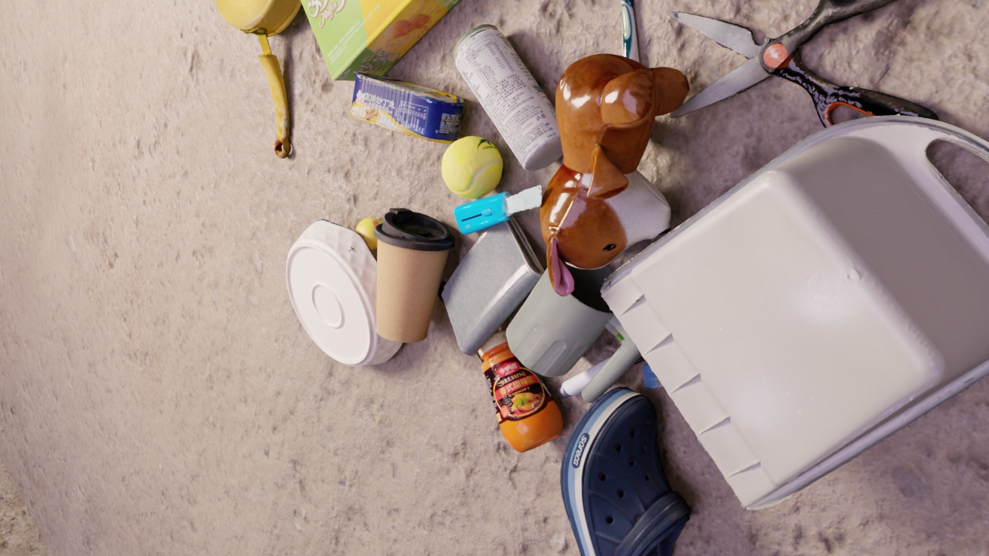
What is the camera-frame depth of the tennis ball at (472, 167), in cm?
75.0
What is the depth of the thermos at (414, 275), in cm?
82.1
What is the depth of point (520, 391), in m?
0.74
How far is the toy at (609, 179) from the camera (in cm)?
60.9
